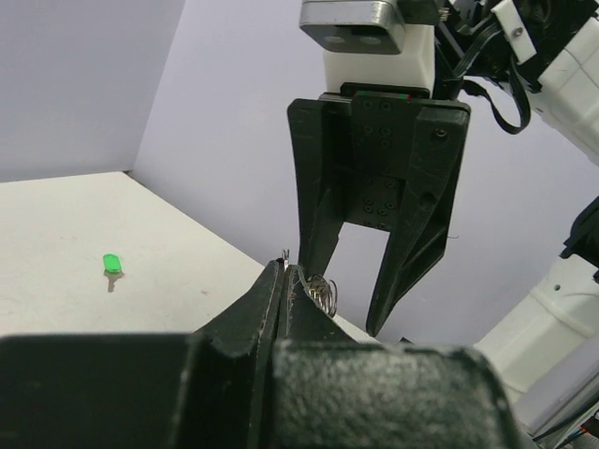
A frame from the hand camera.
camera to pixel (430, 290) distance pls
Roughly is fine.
The depth is 71 cm.
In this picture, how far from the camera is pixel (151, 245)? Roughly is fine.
The depth is 65 cm.
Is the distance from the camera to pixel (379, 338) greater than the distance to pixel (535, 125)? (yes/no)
Yes
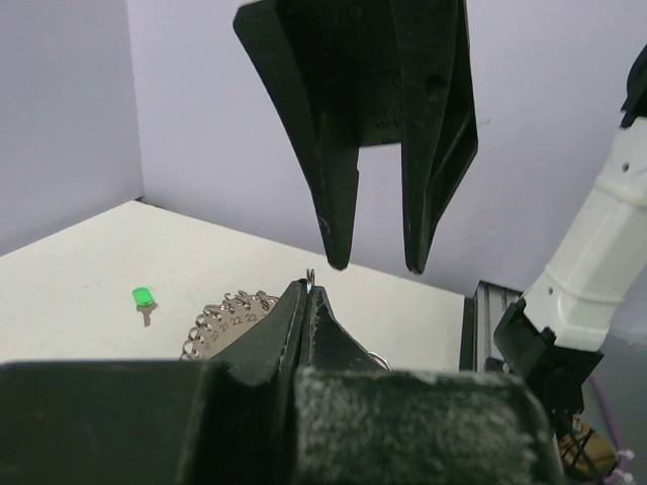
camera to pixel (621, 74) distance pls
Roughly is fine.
The depth is 53 cm.
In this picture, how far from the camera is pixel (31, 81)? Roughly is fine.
The depth is 60 cm.
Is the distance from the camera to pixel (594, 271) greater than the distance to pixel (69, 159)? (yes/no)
No
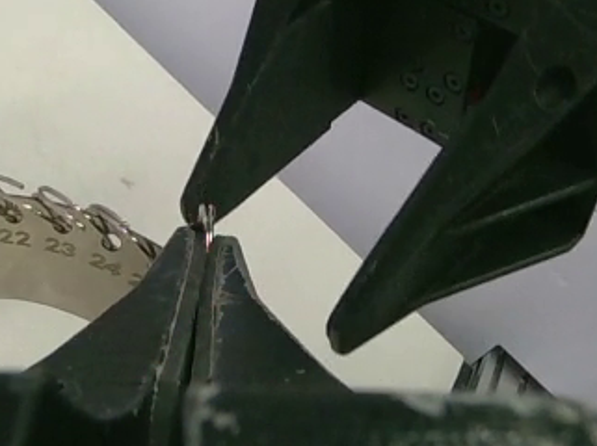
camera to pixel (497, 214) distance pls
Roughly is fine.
The depth is 19 cm.
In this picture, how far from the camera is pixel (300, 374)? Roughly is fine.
The depth is 8 cm.
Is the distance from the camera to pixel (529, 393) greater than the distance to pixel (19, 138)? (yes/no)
Yes
